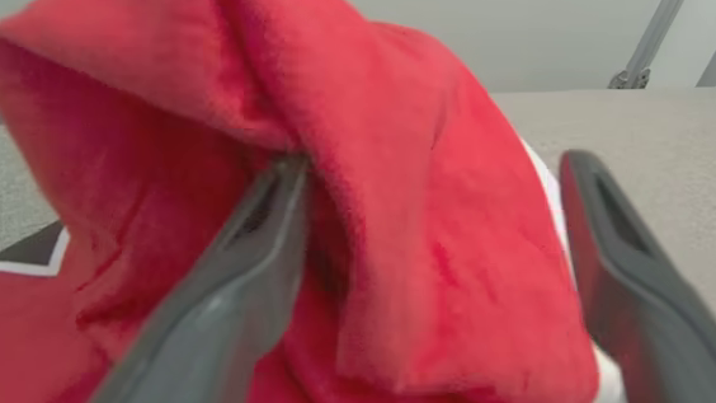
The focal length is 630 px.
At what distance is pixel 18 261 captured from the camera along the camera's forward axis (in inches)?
6.31

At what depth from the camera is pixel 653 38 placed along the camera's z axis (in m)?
1.110

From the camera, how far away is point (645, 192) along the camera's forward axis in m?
0.395

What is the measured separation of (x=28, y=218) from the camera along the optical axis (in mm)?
280

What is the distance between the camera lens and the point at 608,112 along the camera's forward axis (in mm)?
506

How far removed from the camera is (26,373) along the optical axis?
14.1 cm

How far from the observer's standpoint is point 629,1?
997mm

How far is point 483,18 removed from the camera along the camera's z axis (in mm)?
845
